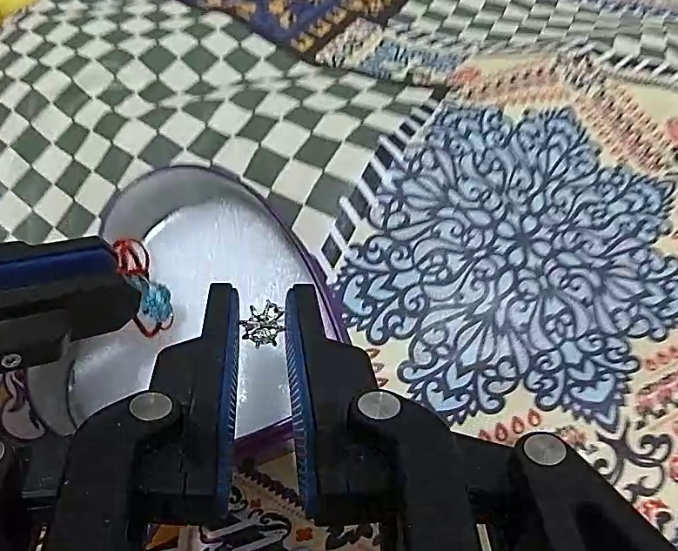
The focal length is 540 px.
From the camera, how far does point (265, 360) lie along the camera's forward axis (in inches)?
6.09

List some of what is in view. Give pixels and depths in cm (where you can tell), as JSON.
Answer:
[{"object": "bracelet", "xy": [147, 291]}, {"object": "small silver star-shaped jewel", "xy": [265, 323], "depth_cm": 16.2}]

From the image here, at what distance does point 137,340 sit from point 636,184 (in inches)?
7.51

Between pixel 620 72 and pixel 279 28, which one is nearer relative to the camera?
pixel 620 72

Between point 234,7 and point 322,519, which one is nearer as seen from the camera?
point 322,519

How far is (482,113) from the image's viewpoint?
207 millimetres

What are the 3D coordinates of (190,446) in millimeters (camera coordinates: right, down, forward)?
(-22, 27, 78)

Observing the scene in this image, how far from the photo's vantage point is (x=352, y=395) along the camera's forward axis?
91mm

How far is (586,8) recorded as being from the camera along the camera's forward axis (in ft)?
0.96

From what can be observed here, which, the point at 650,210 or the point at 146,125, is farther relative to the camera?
the point at 146,125

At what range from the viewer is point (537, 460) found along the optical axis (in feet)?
0.25

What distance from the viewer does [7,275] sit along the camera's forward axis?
0.373ft

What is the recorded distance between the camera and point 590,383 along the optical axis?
15.2 cm

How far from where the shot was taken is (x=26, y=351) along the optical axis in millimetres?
106

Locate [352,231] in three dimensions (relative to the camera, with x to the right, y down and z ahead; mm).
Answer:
(5, -16, 190)

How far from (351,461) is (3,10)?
427 mm

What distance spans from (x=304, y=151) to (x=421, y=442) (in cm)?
14.8

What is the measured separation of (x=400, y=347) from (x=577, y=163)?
0.333 feet
